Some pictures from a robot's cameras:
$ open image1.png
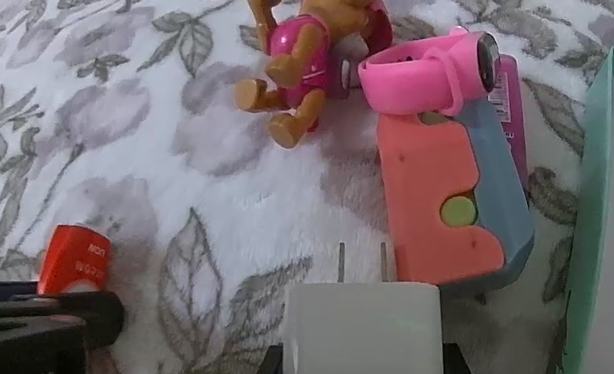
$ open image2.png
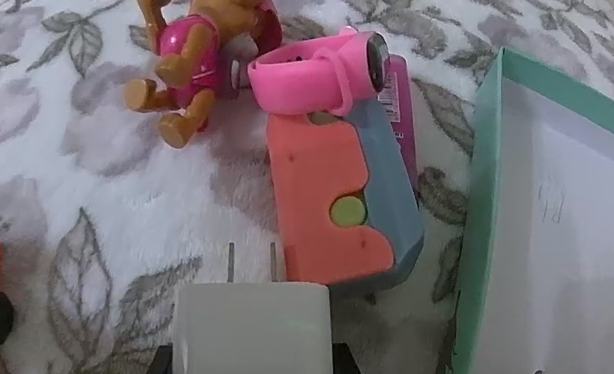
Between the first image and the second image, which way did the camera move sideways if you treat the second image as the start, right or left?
left
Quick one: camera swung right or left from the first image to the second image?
right
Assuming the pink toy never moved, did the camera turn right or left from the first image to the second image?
right
